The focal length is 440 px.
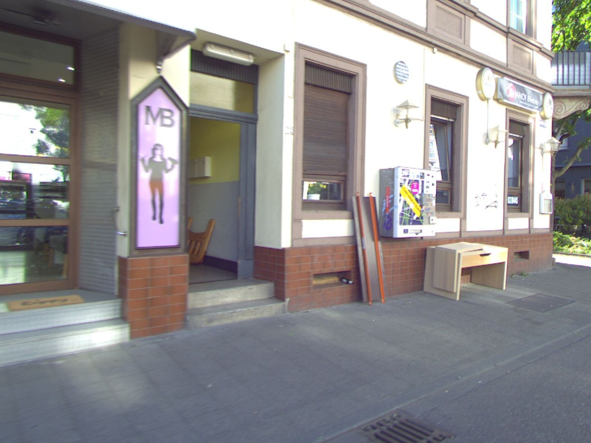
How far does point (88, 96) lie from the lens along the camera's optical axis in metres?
5.19

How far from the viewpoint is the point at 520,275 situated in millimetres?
8710

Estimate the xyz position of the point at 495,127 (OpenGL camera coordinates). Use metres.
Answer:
(3.98, 1.80, -8.40)

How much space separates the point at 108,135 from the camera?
4.98 m

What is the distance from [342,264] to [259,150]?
6.29 feet

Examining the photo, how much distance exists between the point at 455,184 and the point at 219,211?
437 centimetres

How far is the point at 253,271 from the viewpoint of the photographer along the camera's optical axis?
619cm

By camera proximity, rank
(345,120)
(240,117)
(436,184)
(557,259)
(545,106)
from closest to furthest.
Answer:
(240,117)
(345,120)
(436,184)
(545,106)
(557,259)

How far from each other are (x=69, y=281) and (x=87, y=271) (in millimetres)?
271

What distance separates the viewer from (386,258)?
6.68 m

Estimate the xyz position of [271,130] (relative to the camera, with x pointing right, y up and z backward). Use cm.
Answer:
(-32, 118, -588)

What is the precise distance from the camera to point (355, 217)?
6.33m

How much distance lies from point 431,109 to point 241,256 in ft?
13.6

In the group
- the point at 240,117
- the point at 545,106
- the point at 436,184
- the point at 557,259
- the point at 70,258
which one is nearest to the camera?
the point at 70,258

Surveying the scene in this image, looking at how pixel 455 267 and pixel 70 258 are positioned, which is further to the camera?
pixel 455 267

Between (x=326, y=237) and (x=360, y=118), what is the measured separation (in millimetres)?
1803

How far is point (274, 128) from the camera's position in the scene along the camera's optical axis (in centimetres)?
581

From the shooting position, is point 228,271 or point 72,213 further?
point 228,271

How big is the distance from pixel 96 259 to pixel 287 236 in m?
2.23

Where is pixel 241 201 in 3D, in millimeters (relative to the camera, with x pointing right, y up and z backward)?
(-733, 269, -6099)

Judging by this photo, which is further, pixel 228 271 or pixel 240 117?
pixel 228 271

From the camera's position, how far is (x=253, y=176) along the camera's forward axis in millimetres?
6181

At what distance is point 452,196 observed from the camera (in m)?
8.12
